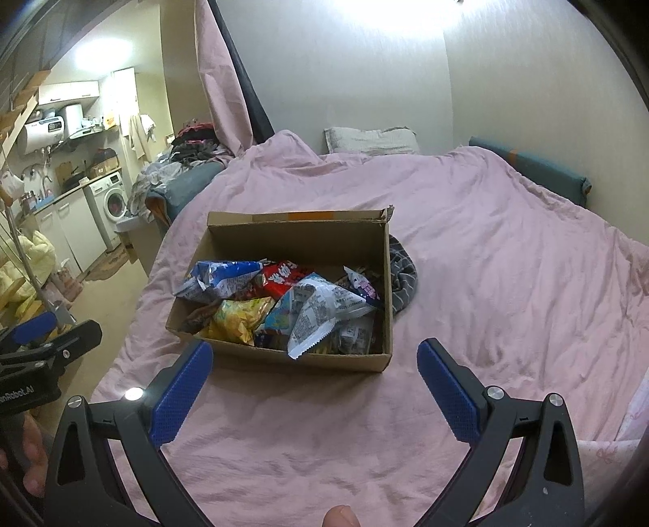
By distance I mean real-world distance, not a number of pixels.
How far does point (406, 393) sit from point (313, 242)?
0.832 feet

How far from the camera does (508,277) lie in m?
0.38

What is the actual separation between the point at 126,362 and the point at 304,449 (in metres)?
0.35

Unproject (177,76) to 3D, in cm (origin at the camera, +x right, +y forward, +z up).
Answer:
(-96.4, 116.0, 136.2)

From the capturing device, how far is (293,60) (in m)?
1.24

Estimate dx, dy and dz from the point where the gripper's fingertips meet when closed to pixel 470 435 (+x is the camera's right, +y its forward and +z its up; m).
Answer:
(0.050, -0.073, -0.018)

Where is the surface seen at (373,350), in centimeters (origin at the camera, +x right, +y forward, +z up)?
(7.6, 30.6, -10.4)

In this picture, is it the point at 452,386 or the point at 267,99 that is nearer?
the point at 452,386

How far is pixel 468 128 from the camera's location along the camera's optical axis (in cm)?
126.7

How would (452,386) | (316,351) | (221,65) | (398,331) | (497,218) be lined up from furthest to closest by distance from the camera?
1. (221,65)
2. (497,218)
3. (398,331)
4. (316,351)
5. (452,386)

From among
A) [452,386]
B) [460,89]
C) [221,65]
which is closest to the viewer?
[452,386]

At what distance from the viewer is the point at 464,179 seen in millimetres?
843

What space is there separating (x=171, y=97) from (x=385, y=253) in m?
1.94

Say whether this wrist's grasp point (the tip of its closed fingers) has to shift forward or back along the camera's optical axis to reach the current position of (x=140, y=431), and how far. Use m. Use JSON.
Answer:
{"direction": "back", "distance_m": 0.081}

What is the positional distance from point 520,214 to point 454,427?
2.762 feet

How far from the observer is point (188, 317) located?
314 mm

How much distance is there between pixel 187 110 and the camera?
1.27 metres

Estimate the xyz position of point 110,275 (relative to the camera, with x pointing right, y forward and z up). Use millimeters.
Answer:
(-1795, 1662, -47)

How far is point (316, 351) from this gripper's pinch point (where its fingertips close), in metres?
0.19

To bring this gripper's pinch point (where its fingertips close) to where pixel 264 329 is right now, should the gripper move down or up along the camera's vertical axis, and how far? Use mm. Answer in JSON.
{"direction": "down", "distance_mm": 32}

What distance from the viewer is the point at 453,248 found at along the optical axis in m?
0.49

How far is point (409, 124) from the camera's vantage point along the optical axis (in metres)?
1.49

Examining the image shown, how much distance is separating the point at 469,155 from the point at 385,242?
105.9 cm

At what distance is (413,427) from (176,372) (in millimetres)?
260

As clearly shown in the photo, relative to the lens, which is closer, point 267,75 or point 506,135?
point 506,135

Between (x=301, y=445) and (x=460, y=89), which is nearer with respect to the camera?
(x=301, y=445)

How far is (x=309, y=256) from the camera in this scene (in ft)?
1.35
